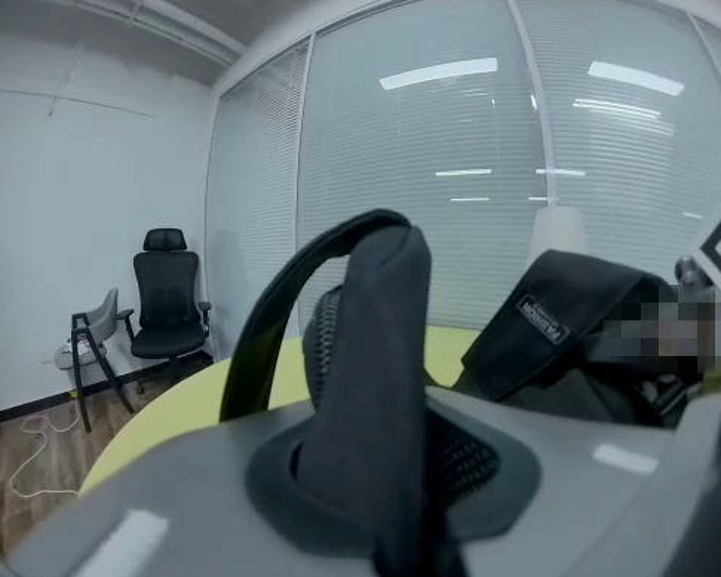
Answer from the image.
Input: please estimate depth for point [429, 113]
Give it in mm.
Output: about 711 millimetres
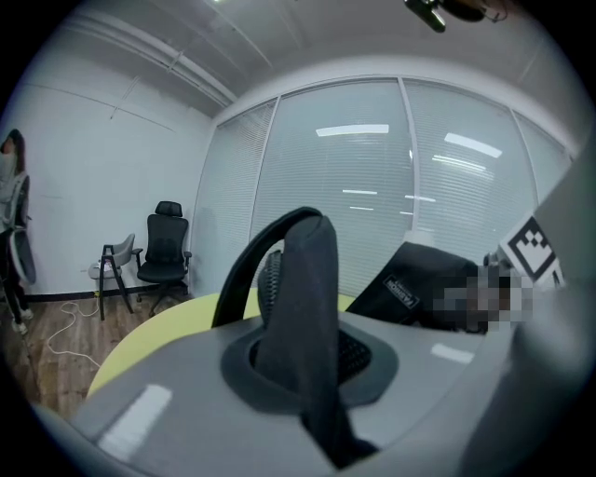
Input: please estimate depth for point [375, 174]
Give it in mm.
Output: about 721 millimetres
